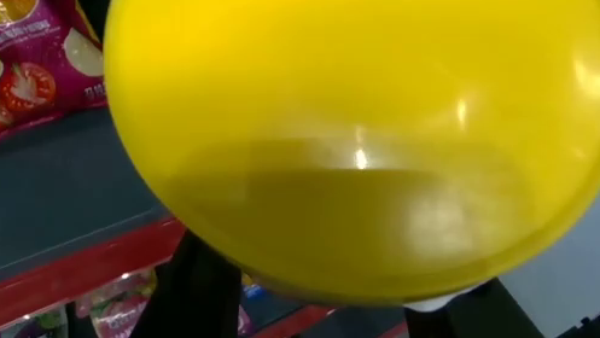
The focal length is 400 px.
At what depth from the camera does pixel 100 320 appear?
2.069 ft

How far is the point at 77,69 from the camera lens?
38.1 cm

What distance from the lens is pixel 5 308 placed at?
290mm

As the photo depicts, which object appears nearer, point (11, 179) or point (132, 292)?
point (11, 179)

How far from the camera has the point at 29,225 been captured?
1.035 ft

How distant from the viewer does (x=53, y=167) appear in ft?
1.180

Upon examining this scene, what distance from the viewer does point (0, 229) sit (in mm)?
312

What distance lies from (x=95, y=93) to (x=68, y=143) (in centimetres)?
6.0

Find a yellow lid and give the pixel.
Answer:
(365, 123)

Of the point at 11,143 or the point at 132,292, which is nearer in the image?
the point at 11,143

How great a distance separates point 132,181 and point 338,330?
906mm

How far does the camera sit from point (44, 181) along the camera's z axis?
1.142ft

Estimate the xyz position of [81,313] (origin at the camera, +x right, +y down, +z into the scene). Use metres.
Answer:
(-0.381, 0.251, 0.659)

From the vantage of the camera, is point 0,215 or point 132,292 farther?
point 132,292

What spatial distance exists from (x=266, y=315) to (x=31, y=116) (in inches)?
19.13

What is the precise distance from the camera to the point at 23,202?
33.2 cm

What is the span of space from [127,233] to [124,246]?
0.037 ft

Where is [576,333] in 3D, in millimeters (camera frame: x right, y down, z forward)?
(310, 185, 441)
